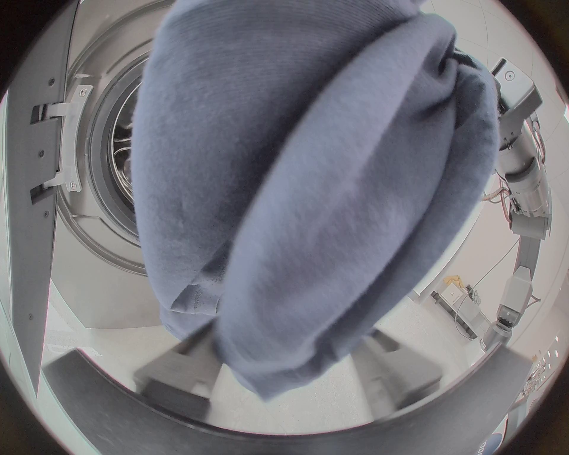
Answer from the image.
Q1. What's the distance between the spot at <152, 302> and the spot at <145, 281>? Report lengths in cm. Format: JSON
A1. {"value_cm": 8.0}

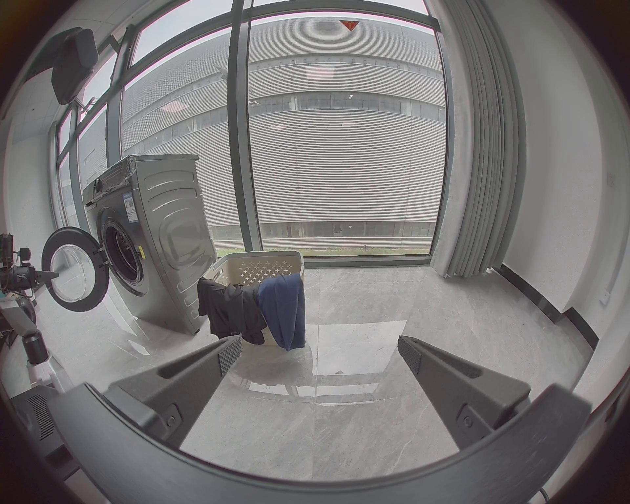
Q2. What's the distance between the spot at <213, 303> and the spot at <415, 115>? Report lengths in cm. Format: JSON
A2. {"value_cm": 156.7}

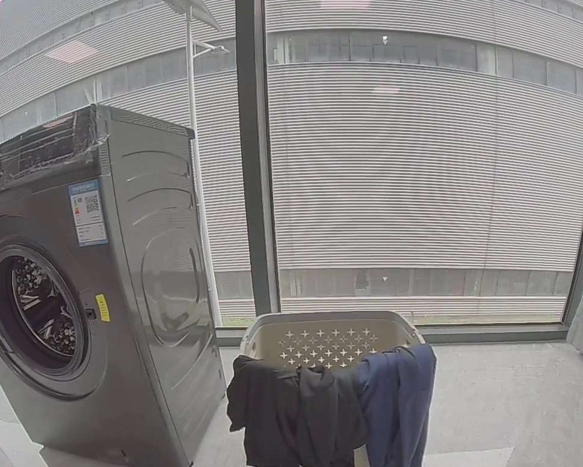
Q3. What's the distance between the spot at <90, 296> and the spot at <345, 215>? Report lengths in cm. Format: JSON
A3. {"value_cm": 95.1}

